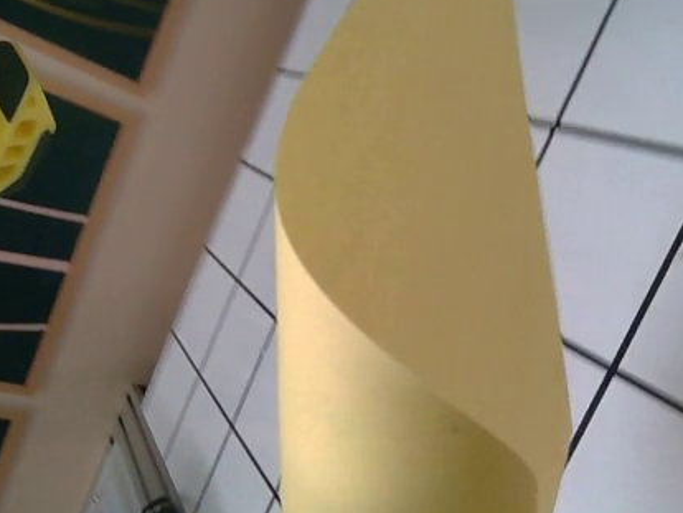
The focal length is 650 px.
<question>How much farther into the scene does point (238, 314) lie than point (581, 494) (cm)? Format: JSON</question>
<answer>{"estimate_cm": 33.5}</answer>
<question>From where this photo was taken, how far away is point (561, 88) (cm)? Format: JSON</question>
<answer>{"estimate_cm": 35.7}</answer>
<question>Checking: how far is point (634, 38) from my camera right now (cm)? Format: JSON</question>
<answer>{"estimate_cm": 32.6}</answer>
<question>From point (177, 469), how far is point (581, 494) (cm)? Format: JSON</question>
<answer>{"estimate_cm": 44.9}</answer>
<question>Please identify which of point (177, 469) and point (576, 325) is nearest the camera. Format: JSON</question>
<answer>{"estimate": "point (576, 325)"}</answer>
<question>Camera distance of point (418, 103) (cm)? Format: JSON</question>
<answer>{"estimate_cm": 7.0}</answer>
